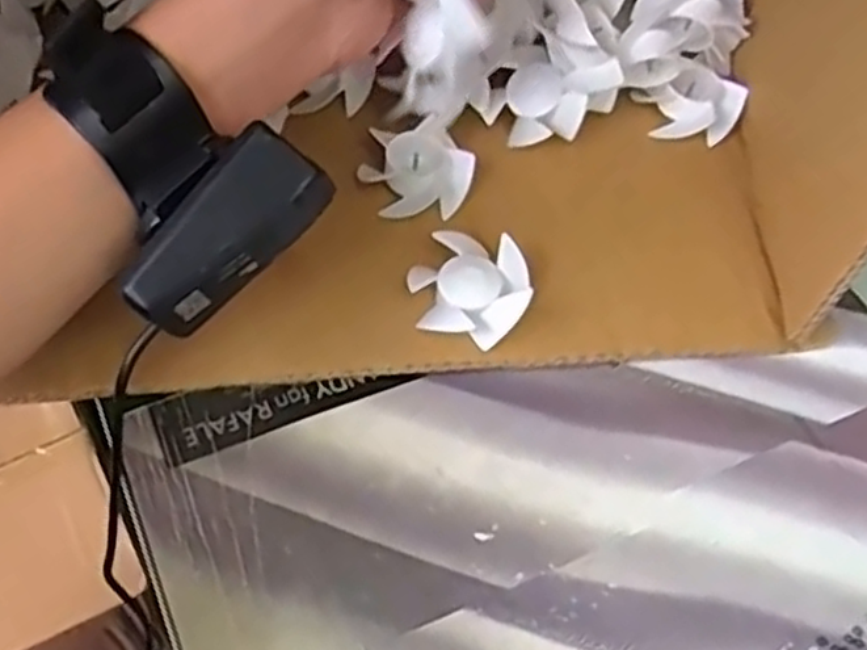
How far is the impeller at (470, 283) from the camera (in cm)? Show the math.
Edge pixels: (407, 288), (533, 288)
Physical size: about 4.8 cm
Size in the image = 533 - 407 = 126 px
Focal length: about 920 px
Distance from the camera = focal length * physical size / size in the image = 920 * 4.8 / 126 = 35.0 cm
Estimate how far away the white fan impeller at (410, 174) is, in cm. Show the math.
Edge pixels: (356, 171), (475, 170)
Physical size: about 4.9 cm
Size in the image = sqrt((475 - 356)^2 + (171 - 170)^2) = 119 px
Distance from the camera = focal length * physical size / size in the image = 920 * 4.9 / 119 = 37.9 cm
